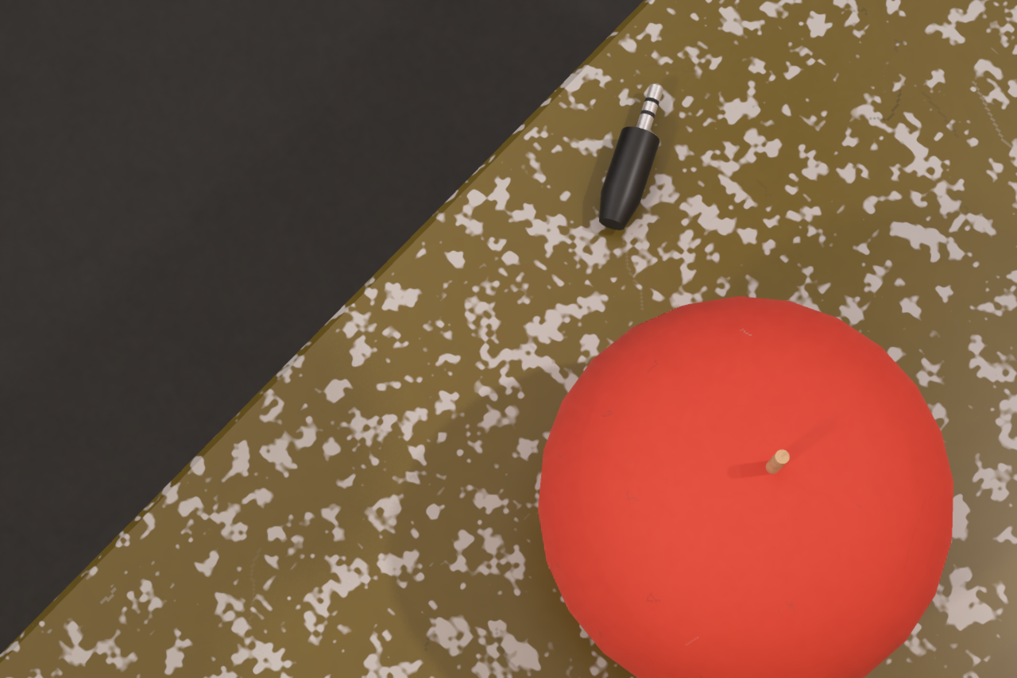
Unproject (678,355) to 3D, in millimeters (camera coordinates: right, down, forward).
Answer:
(32, 3, 282)

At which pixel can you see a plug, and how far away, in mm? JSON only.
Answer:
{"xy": [630, 166], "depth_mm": 355}

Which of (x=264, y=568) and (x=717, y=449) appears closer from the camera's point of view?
(x=717, y=449)

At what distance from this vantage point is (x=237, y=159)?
1341mm

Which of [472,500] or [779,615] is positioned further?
[472,500]

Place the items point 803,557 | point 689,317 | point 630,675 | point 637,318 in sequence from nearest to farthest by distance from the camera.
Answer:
point 803,557 < point 689,317 < point 630,675 < point 637,318

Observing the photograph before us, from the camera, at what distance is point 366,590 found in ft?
1.114

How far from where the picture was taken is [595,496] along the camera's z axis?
279 mm

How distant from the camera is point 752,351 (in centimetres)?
28.0

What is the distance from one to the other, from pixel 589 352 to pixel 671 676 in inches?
3.68

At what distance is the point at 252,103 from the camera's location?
135.6 centimetres

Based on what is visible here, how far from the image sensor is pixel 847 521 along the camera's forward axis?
10.55 inches

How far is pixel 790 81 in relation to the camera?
371mm

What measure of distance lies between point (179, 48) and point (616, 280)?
109.3cm

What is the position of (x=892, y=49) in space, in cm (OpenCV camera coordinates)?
(9.6, -7.2, 37.4)

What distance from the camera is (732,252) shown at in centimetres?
36.0

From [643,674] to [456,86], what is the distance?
3.645 ft

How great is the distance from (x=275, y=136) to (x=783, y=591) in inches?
44.62
